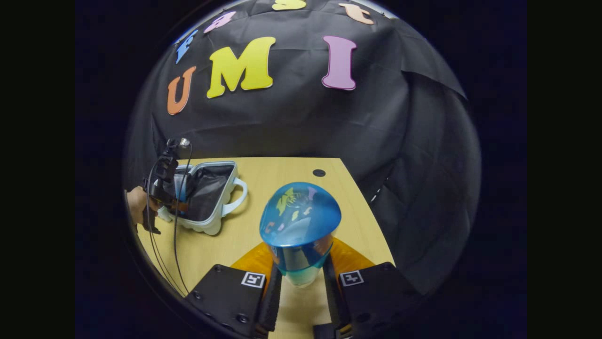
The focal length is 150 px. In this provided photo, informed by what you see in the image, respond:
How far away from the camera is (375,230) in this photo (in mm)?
362

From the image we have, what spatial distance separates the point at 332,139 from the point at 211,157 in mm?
660

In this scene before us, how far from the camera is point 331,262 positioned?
8.9cm

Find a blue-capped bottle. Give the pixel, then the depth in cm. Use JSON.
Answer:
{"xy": [300, 226], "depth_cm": 6.3}

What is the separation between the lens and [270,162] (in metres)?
0.671

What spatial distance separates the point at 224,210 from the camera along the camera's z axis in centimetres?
36.5

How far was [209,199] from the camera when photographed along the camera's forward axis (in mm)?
411

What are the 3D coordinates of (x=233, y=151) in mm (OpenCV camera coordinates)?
(-352, -122, 697)

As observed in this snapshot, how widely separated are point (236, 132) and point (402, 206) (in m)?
1.050

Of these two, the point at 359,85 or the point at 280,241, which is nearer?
the point at 280,241

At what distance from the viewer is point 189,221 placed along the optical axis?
294 millimetres

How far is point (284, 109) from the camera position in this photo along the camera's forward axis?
1.903ft

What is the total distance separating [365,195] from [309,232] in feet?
3.222

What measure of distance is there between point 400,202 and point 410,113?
611 mm

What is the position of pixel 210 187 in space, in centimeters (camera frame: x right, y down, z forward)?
(-33.6, 6.3, 46.5)

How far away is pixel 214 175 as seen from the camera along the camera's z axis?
51.9cm

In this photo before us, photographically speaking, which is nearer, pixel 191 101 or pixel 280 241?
pixel 280 241

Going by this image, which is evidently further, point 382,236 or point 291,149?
point 291,149
